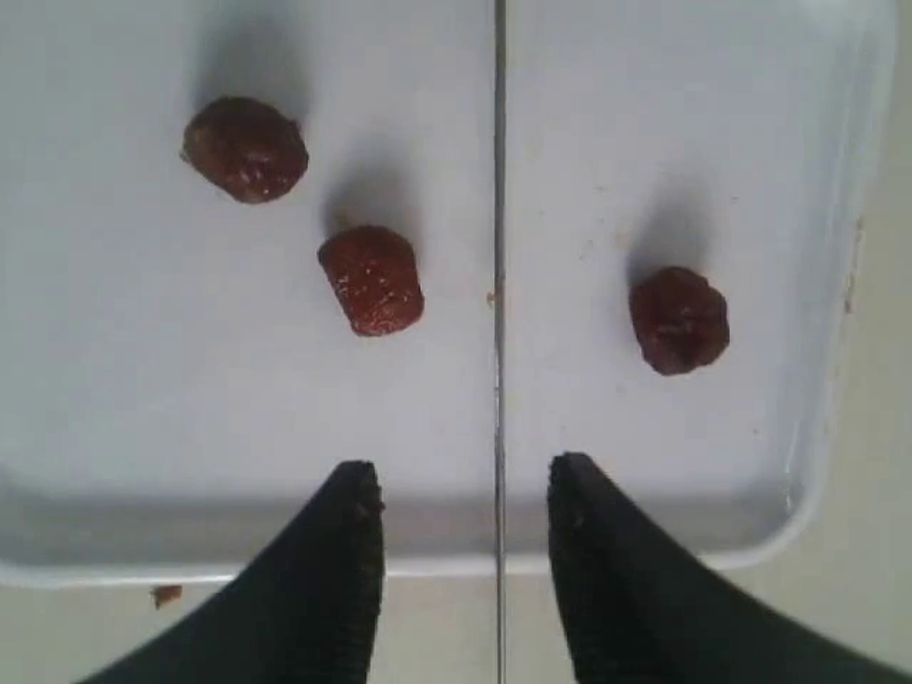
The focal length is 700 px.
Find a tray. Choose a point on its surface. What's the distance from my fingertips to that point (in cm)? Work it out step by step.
Where the fingertips would meet: at (462, 512), depth ≈ 12.0 cm
Tray: at (691, 134), depth ≈ 21.0 cm
Forward = object depth − fingertip depth = 21.0 − 12.0 = 9.0 cm
Right of the fingertips ≈ 6.9 cm
Down from the fingertips ≈ -8.7 cm
Total distance = √(forward² + right² + down²) = √(9.0² + 6.9² + (-8.7)²) = 14.3 cm
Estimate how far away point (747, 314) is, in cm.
22.2
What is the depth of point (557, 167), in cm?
20.2
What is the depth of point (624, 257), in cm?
21.0
